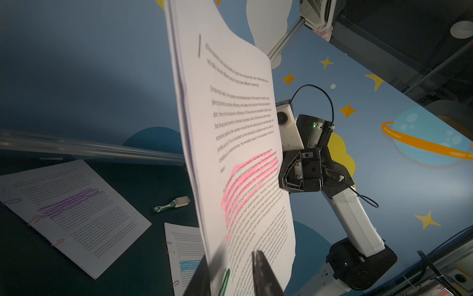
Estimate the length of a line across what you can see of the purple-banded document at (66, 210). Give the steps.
Physical size ≈ 20.7 cm
Edge pixels: (44, 236), (98, 174)
Size in pixels = √((98 − 44)² + (236 − 174)²) = 82 px
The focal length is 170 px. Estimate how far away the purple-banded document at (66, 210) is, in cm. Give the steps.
Distance = focal length × physical size / size in pixels = 170 × 20.7 / 82 = 42.9 cm
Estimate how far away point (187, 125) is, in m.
0.074
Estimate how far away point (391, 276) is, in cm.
65.1
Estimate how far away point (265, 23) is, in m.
0.667
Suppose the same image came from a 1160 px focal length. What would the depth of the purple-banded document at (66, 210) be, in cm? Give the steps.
Distance = focal length × physical size / size in pixels = 1160 × 20.7 / 82 = 292.8 cm
